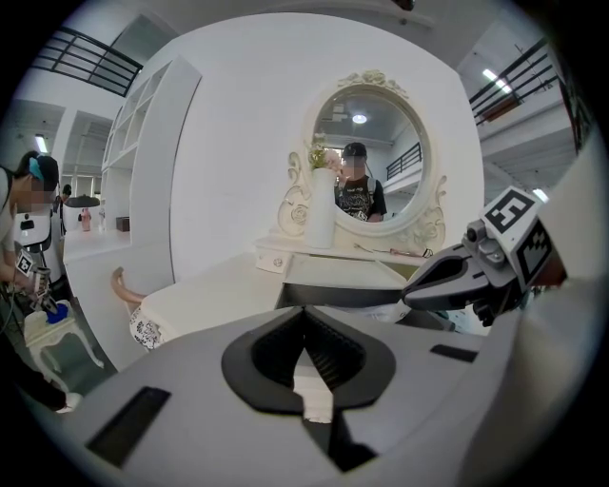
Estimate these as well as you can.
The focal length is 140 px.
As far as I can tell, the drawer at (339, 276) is 27.4 cm from the camera.
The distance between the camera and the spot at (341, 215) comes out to 47.9 cm.
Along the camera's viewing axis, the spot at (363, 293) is 25.4 cm out.
